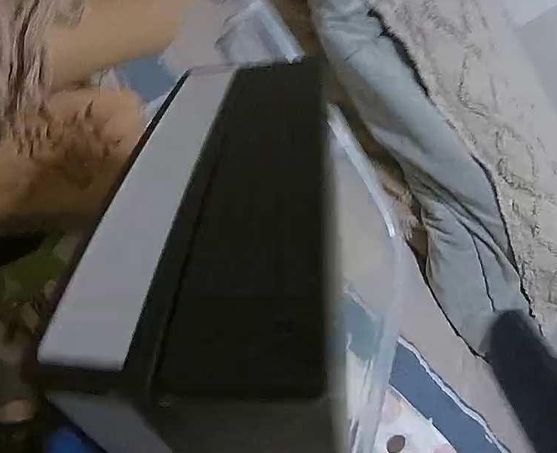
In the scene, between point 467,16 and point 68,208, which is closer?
point 68,208

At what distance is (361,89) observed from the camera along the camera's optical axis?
57.7 cm

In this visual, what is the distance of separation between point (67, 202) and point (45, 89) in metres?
0.043

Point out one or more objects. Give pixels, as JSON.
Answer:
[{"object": "flat black-and-grey box", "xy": [231, 269]}]

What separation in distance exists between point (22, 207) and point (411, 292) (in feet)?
1.902

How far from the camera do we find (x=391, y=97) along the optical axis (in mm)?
570

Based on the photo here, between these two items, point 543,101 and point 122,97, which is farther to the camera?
point 543,101

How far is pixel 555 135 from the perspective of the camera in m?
0.711

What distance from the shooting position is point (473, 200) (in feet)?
2.035

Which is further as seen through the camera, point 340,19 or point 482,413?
point 482,413

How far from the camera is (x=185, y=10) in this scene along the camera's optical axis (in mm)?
224

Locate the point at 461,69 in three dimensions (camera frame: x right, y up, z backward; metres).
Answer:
(0.261, 0.224, -0.593)

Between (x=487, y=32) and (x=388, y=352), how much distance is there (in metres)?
0.600

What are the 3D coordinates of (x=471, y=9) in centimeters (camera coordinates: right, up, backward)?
(29.2, 32.9, -59.8)

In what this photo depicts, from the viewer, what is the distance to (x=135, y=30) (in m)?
0.188

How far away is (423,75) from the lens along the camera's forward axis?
580 mm

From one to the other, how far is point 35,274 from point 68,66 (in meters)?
0.078

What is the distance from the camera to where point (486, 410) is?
660 mm
